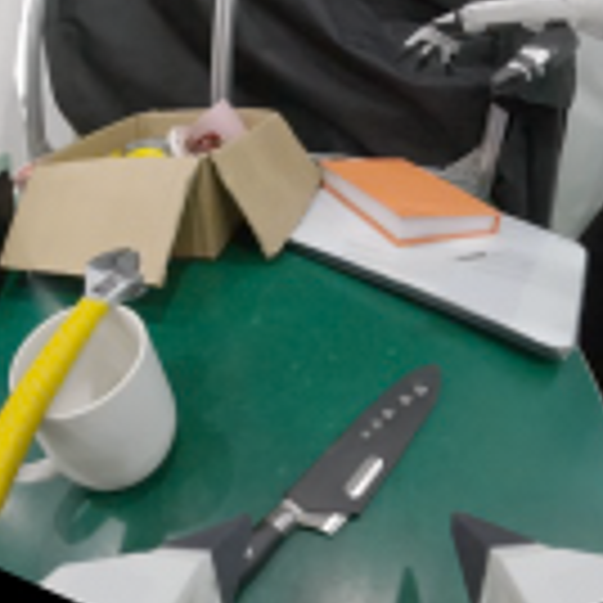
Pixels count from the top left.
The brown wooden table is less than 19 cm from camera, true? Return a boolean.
The camera can't see the brown wooden table from here.
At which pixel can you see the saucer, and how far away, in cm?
This photo doesn't show any saucer.
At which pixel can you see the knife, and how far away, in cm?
column 321, row 488, 20.7 cm
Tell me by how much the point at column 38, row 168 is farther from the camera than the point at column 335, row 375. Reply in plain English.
The camera's distance to the point at column 38, row 168 is greater than its distance to the point at column 335, row 375 by 6.8 cm.
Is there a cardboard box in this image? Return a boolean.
true
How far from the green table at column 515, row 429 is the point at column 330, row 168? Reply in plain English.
The estimated distance from the green table at column 515, row 429 to the point at column 330, row 168 is 42.7 cm.
